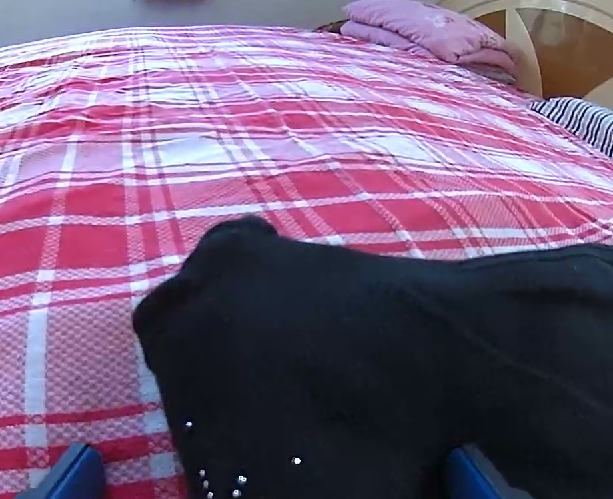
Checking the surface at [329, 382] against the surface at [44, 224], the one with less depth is the surface at [329, 382].
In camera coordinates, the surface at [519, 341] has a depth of 12 cm.
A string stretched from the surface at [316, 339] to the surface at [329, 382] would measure 1 cm.
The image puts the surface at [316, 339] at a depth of 10 cm.
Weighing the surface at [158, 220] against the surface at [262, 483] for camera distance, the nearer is the surface at [262, 483].
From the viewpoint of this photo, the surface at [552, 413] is 11 cm away.
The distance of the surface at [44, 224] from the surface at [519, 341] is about 21 cm.
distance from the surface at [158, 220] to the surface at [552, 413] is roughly 18 cm
